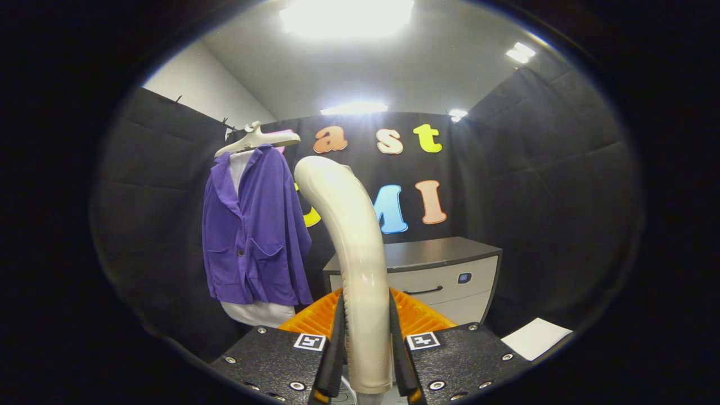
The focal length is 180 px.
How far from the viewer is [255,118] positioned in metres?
2.102

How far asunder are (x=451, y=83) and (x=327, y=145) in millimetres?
2274

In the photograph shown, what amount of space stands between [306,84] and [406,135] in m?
1.998

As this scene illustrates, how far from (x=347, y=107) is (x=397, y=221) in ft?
8.740

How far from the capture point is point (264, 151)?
526 mm

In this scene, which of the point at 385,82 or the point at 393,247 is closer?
the point at 393,247

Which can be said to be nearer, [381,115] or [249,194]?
[249,194]

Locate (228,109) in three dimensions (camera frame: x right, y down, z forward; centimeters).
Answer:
(-165.1, -137.1, 140.7)

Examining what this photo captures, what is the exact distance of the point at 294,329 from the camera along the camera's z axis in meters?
0.072

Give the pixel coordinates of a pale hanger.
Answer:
[255,140]

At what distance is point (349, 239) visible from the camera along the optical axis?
0.124 m

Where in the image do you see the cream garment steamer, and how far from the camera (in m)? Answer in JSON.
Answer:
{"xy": [351, 225], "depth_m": 0.128}

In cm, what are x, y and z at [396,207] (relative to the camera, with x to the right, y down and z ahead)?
(17.6, -1.5, 103.8)

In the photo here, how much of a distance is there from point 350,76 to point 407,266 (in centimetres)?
264.5

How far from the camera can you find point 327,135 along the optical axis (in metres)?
1.154

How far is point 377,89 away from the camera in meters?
2.171

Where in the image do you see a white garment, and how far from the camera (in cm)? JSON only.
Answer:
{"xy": [255, 312], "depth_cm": 42.9}

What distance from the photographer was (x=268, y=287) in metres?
0.452

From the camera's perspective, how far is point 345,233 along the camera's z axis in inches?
4.95

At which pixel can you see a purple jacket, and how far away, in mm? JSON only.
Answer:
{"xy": [255, 230], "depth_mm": 473}

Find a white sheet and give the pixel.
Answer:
(534, 338)

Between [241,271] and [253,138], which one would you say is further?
[253,138]

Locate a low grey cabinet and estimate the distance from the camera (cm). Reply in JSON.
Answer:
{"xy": [444, 270], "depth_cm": 41.6}
